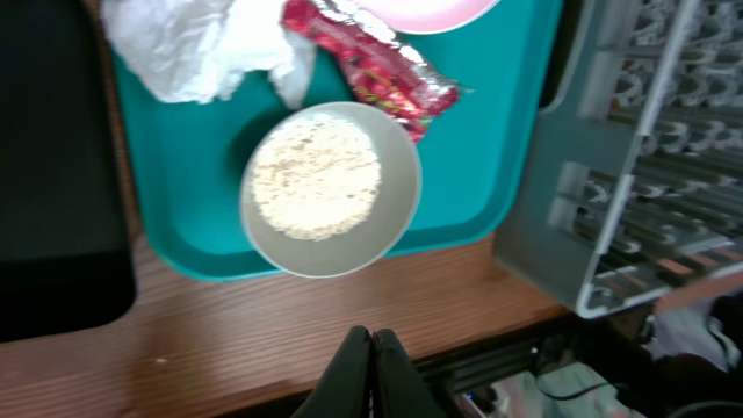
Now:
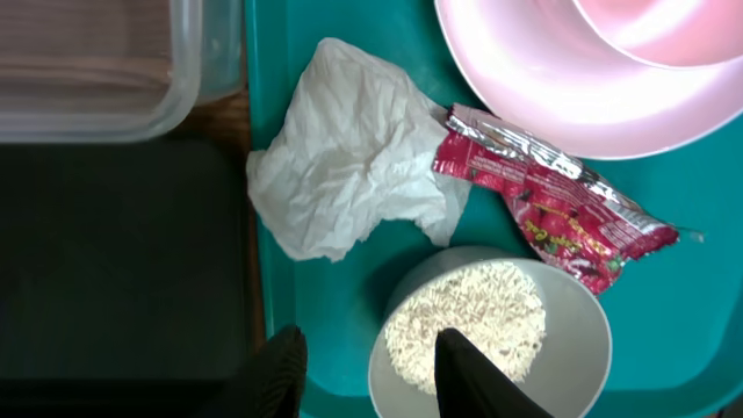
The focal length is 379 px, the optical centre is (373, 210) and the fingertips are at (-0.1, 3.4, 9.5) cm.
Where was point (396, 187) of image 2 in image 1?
[251, 37]
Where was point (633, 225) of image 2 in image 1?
[433, 88]
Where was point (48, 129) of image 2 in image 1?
out of view
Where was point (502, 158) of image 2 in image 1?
[336, 23]
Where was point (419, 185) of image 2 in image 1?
[271, 37]
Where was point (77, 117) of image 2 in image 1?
out of view
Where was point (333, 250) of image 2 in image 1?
[200, 94]
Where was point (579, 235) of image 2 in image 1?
[398, 98]
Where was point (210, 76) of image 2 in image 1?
out of view
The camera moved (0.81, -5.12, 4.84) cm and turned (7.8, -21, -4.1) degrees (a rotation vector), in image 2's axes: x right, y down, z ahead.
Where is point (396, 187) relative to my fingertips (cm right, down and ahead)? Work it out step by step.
In image 1: (251, 37)
Lens distortion: small
With the camera's turn undone = (251, 37) rotated by (-7.8, 21, 4.1) degrees = (406, 99)
Disparity in y = 99 - 187 = -88 px
Pixels from centre = 99 - 210 = -111 px
Depth = (focal length · move down - pixels from centre · move ahead) / disparity = (379 · (-5.12) - (-111) · 4.84) / (-88) = (-1940.48 - (-537.24)) / (-88) = -1403.24 / (-88) = 15.9 cm
Right of the camera = (x - centre x) · depth / focal length = (396 - 373) · 15.9 / 379 = 1.0 cm
Down from the camera = (y - centre y) · depth / focal length = (187 - 210) · 15.9 / 379 = -1.0 cm
Offset = (right, down, depth) - fingertips = (1.0, -1.0, 15.9) - (-0.1, 3.4, 9.5) = (1.1, -4.4, 6.4) cm
Would the fingertips close on that exact spot? no
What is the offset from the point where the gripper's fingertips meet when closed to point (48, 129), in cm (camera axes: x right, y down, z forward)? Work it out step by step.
In image 1: out of view, so can't triangulate
Depth by eye ≈ 9.8 cm
Right of the camera = (x - centre x) · depth / focal length = (48 - 373) · 9.8 / 379 = -8.4 cm
Down from the camera = (y - centre y) · depth / focal length = (129 - 210) · 9.8 / 379 = -2.1 cm
Offset = (right, down, depth) - fingertips = (-8.4, -2.1, 9.8) - (-0.1, 3.4, 9.5) = (-8.3, -5.5, 0.3) cm
Would the fingertips close on that exact spot? no
